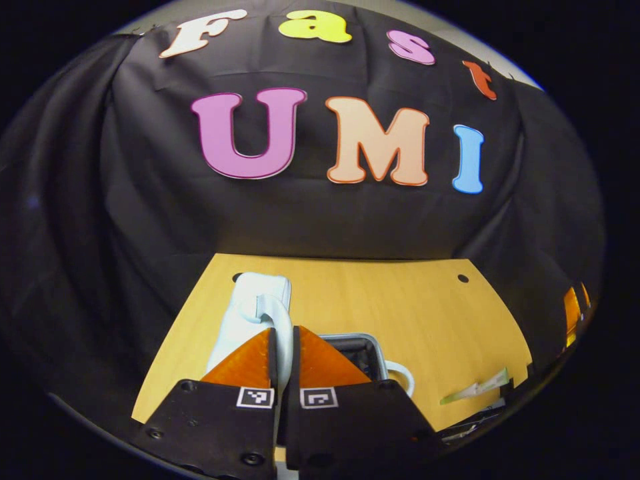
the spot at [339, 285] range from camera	63 cm
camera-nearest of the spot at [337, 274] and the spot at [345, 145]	the spot at [345, 145]
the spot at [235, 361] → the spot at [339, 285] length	56 cm
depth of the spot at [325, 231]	69 cm
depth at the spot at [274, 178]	56 cm
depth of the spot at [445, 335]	47 cm
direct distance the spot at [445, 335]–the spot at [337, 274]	41 cm
